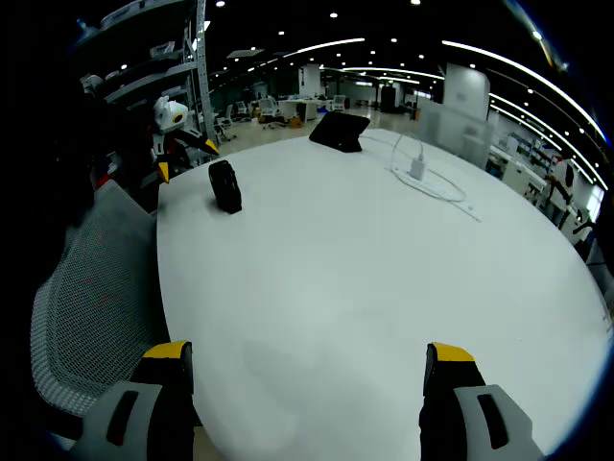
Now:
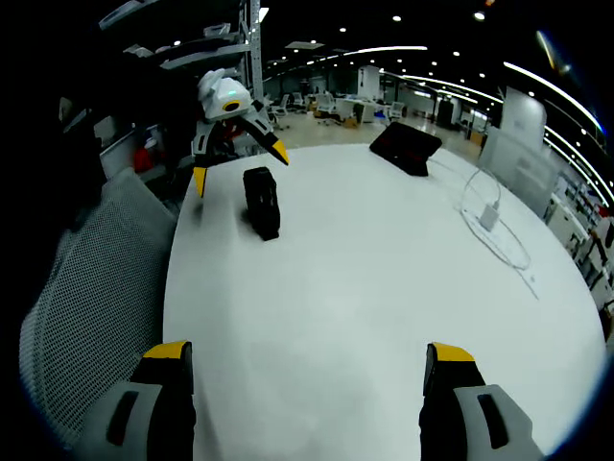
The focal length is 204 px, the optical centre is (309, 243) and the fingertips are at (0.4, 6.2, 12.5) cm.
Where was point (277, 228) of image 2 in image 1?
[239, 203]
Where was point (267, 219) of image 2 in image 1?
[231, 198]
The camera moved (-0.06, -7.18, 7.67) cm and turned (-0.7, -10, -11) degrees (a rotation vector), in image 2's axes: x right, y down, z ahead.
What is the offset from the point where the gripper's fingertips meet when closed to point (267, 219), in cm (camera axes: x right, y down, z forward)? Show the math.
Match in image 1: (231, 198)
Lens distortion: too large to triangulate
Depth by eye ≈ 29.2 cm
Right of the camera ≈ -6.1 cm
Down from the camera ≈ -3.6 cm
From the fingertips = (right, down, depth) - fingertips = (-6.1, -3.6, 29.2) - (0.4, 6.2, 12.5) = (-6.5, -9.8, 16.7) cm
Between the fingers? no
